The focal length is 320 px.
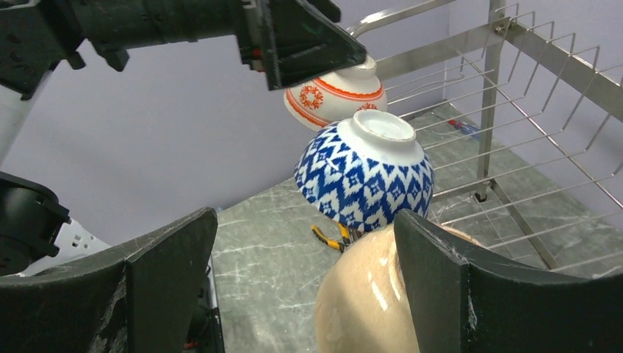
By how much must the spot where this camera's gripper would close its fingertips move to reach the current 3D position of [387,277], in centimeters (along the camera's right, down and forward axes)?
(3.9, 3.0, 0.3)

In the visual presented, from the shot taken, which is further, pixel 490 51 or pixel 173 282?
pixel 490 51

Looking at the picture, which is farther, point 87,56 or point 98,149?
point 98,149

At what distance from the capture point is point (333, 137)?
0.235 metres

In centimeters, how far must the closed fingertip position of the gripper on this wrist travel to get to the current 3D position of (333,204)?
7.6

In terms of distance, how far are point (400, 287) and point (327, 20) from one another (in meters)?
0.186

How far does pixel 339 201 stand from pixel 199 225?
111 millimetres

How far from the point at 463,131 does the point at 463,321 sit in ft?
2.538

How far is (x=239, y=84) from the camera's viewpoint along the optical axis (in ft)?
2.165

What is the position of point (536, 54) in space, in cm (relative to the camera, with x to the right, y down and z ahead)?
(23.7, -13.1, 34.1)

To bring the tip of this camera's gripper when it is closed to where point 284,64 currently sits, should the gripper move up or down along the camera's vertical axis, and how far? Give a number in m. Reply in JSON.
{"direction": "up", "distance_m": 0.103}

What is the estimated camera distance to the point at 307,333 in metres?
0.563

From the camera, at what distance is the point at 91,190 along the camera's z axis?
27.42 inches

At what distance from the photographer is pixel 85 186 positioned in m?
0.687

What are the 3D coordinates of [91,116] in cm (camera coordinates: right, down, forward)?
(-43.2, -11.2, 60.4)

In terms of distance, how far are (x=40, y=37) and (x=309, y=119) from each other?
0.204 m

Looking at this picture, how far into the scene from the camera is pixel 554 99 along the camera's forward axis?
0.555 m

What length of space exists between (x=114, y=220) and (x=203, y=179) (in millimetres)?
234

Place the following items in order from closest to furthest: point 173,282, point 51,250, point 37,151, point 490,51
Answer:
point 173,282, point 51,250, point 490,51, point 37,151

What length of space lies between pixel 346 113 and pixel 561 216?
20.25 inches

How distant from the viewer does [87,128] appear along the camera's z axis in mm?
614

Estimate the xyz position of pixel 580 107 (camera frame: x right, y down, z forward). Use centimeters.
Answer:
(42.9, -11.1, 51.4)

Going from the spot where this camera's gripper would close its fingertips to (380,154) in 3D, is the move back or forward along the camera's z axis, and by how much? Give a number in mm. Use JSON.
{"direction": "forward", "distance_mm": 71}

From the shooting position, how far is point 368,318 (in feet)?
0.491

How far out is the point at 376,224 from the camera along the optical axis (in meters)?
0.221

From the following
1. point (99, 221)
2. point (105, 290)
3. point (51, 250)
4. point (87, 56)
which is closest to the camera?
point (105, 290)

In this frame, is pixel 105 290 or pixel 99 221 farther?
pixel 99 221
